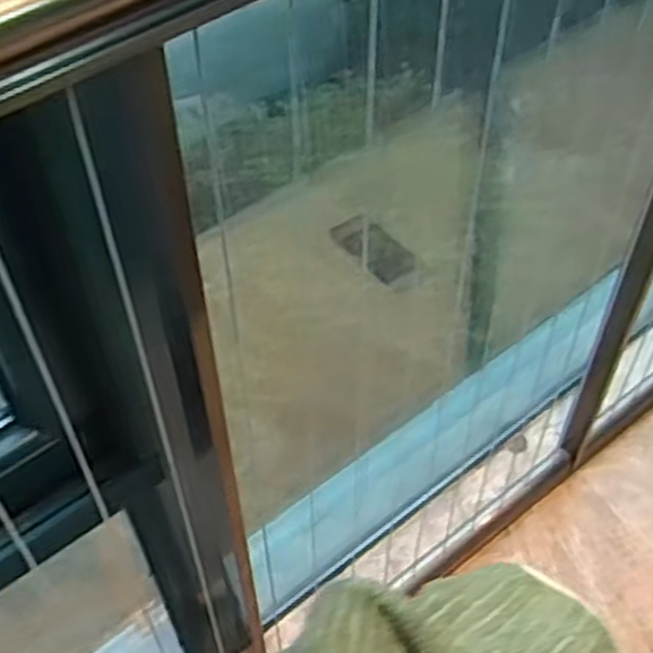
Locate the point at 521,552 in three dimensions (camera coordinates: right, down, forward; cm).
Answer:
(24.5, 28.6, 110.5)

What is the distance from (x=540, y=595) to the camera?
0.429 meters

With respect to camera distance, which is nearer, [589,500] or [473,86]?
[589,500]

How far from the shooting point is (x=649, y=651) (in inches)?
40.87

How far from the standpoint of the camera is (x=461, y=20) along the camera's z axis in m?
2.020

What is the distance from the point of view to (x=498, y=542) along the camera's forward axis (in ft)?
3.638

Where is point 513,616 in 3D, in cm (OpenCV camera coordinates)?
(8.8, 13.6, 40.9)

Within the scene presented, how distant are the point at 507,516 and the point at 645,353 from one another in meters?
0.283

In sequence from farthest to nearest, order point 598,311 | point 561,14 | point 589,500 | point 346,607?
point 561,14 > point 589,500 > point 598,311 > point 346,607

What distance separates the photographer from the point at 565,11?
1929 millimetres

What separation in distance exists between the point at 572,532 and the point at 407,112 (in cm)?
134.9

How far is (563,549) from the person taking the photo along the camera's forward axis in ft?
3.640

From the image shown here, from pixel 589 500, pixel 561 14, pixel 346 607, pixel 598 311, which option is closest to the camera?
pixel 346 607

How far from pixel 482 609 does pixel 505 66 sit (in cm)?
180.8

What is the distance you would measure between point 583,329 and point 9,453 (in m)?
0.626

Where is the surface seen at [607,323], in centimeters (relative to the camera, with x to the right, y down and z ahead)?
(29.9, -0.3, 94.7)

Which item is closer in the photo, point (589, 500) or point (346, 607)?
point (346, 607)

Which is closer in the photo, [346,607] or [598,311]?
[346,607]

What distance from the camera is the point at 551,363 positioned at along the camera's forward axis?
101.3 cm

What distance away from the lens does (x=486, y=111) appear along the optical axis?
2.075m

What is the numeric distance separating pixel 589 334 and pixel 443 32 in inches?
49.51

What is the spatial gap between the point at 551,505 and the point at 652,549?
5.25 inches

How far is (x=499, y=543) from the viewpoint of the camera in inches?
43.67
